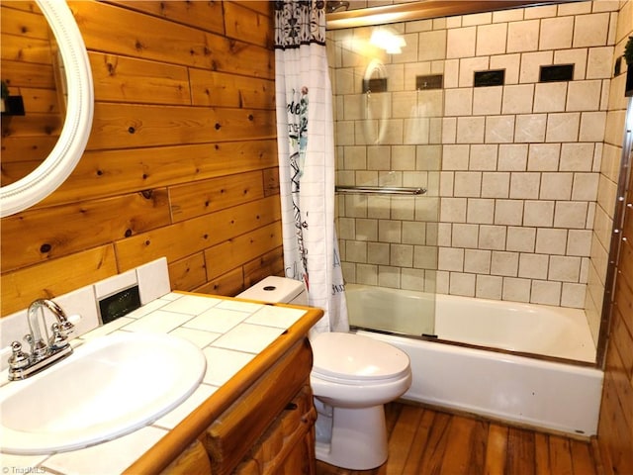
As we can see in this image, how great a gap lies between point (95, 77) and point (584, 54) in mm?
2342

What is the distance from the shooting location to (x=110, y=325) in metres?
1.28

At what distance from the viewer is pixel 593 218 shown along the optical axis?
246 centimetres

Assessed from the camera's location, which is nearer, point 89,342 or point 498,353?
point 89,342

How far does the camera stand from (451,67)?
2607 millimetres

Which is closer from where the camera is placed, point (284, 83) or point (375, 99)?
point (284, 83)

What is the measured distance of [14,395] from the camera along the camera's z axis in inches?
35.9

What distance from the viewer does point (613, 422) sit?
1.75 meters

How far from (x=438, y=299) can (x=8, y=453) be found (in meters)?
2.50

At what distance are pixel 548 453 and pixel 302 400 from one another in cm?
135

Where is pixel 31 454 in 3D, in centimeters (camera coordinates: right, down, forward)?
(-48, 37, 75)

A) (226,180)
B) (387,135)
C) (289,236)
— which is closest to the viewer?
(226,180)

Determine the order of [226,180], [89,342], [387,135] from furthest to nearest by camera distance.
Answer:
1. [387,135]
2. [226,180]
3. [89,342]

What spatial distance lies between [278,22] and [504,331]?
2.14 m

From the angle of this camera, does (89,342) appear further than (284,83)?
No

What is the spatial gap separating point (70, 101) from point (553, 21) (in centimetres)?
238

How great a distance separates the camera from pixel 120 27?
1.33m

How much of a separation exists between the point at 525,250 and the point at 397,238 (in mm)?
761

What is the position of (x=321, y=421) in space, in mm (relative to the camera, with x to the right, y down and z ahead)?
(26, 863, 2090)

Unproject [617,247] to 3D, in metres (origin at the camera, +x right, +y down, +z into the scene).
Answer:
(1.26, 0.04, 1.86)

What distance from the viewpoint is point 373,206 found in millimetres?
2746

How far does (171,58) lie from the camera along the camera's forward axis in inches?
60.0

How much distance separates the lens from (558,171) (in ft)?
8.19
